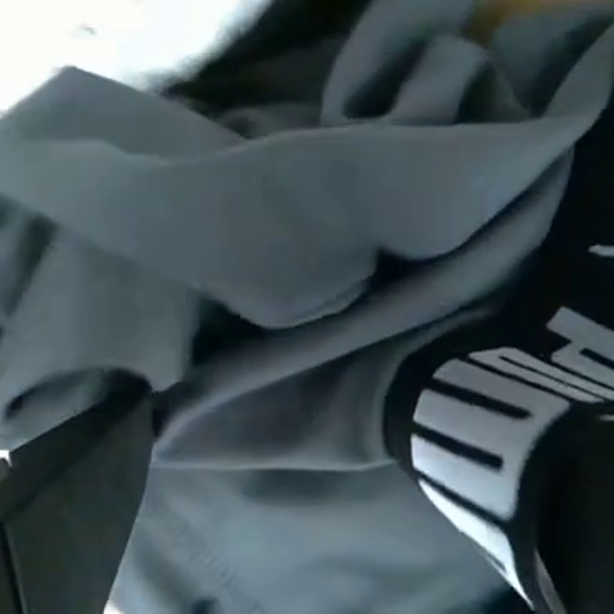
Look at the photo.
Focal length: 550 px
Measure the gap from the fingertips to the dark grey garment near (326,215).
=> 0.037 meters
